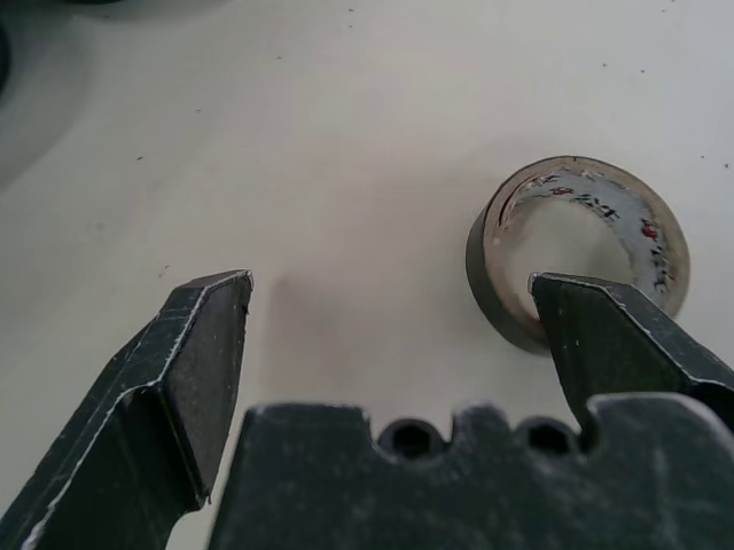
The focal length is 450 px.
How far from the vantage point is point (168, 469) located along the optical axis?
0.064m

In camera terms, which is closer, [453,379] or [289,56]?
[453,379]

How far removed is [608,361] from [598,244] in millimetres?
52

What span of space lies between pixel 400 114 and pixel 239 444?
10.5 centimetres

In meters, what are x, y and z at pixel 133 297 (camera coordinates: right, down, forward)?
(-0.057, 0.007, 0.113)

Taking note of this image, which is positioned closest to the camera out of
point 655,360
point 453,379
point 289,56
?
point 655,360

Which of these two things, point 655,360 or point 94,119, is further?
point 94,119

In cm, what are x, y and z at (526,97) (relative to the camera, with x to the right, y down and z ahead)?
(4.8, -5.0, 13.3)

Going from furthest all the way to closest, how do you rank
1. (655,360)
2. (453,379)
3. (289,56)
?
1. (289,56)
2. (453,379)
3. (655,360)

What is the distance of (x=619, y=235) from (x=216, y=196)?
0.352ft

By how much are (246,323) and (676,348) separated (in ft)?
0.282

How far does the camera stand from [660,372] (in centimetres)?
6.5

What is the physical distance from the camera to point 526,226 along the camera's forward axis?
0.120m

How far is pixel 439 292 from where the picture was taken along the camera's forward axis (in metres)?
0.116

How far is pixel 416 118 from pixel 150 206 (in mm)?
77

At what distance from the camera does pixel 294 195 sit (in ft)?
0.401

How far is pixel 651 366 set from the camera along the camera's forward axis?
0.218ft

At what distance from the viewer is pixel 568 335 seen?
8.9 cm

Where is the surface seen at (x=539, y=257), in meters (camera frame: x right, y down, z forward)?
(0.046, -0.004, 0.118)

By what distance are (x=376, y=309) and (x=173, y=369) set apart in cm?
6.1

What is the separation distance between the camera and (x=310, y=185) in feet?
0.404

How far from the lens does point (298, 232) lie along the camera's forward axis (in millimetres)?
120
